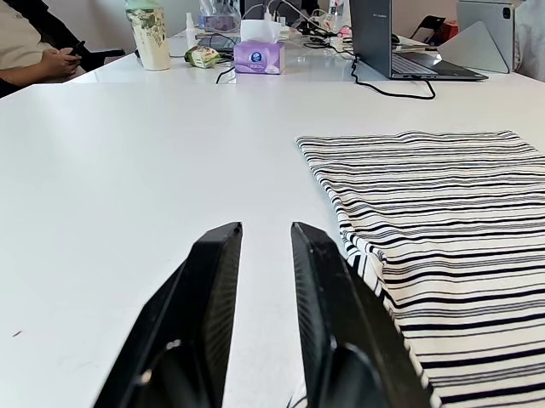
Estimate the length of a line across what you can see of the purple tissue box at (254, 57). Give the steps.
Physical span ~ 12.6 cm
Opposite edges: (234, 57), (283, 58)
Apparent span = sqrt((283 - 234)**2 + (58 - 57)**2) = 49 px
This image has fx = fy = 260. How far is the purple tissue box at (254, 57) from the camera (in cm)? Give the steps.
Distance from the camera = focal length * physical span / apparent span = 260 * 12.6 / 49 = 66.9 cm
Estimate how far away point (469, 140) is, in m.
0.372
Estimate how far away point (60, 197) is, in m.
0.269
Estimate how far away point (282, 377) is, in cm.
14.6
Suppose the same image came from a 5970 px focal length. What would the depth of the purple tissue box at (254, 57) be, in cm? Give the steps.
Distance from the camera = focal length * physical span / apparent span = 5970 * 12.6 / 49 = 1535.1 cm
